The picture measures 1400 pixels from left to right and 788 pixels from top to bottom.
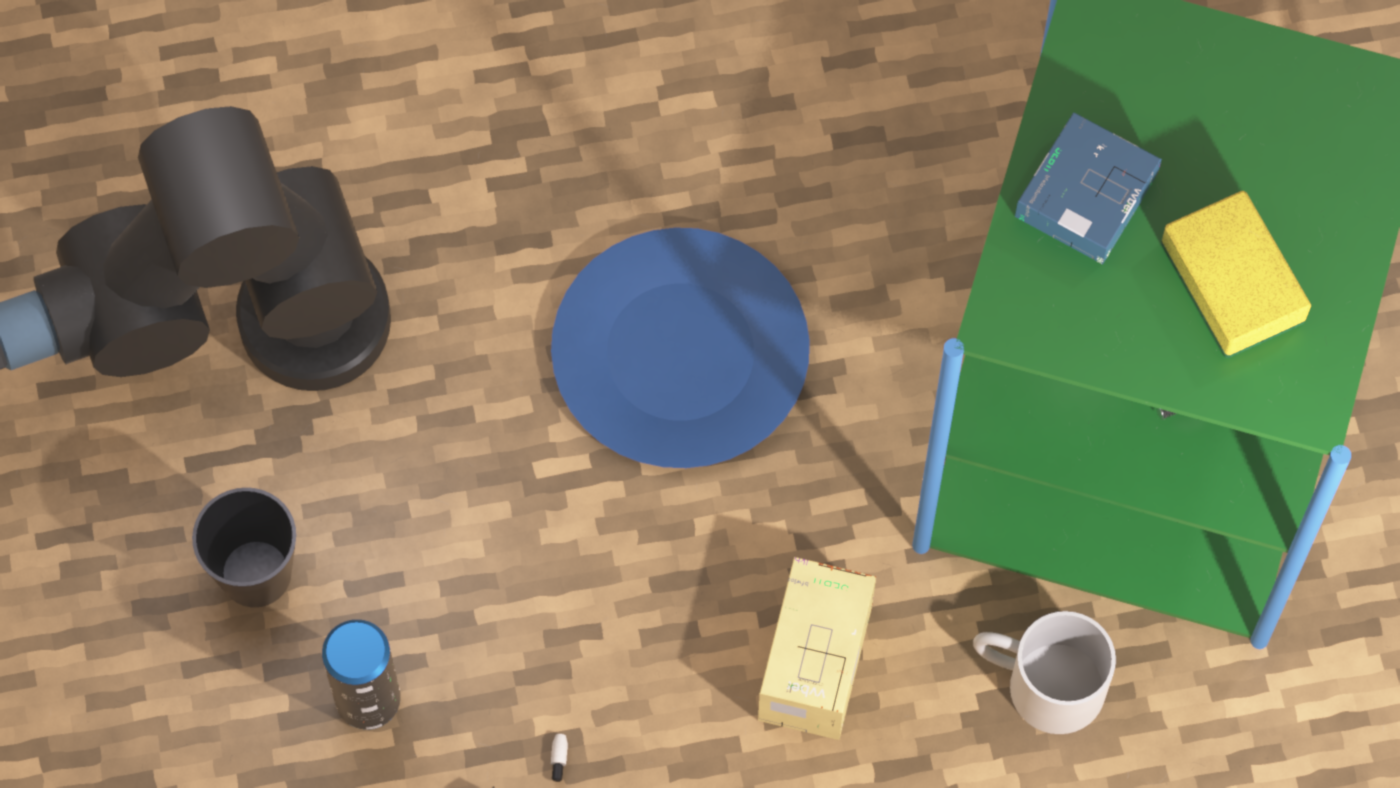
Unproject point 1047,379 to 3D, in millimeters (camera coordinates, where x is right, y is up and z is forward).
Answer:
(268, 11, 3152)

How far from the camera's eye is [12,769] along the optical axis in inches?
128.86

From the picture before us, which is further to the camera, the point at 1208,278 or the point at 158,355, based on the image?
the point at 158,355

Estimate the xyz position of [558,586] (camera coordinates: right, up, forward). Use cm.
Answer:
(-11.5, -15.7, 332.9)

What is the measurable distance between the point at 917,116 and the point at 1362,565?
21.17 inches

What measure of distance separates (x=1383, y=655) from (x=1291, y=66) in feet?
1.832

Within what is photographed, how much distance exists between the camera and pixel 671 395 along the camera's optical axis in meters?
3.384

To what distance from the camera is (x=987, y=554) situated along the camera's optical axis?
333.2cm

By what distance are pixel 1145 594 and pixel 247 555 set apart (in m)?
0.733

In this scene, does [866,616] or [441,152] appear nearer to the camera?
[866,616]

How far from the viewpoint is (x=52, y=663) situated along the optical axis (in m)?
3.305

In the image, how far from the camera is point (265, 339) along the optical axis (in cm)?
336.7

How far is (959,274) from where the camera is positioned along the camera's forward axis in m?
3.427

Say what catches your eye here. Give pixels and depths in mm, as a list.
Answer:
- can (361, 674): 3162 mm
- sponge (1235, 274): 2912 mm

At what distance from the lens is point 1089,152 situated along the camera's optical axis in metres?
2.949

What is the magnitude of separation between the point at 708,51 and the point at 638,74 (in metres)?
0.064

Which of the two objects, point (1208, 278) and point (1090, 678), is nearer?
point (1208, 278)

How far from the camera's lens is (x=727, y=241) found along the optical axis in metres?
3.421
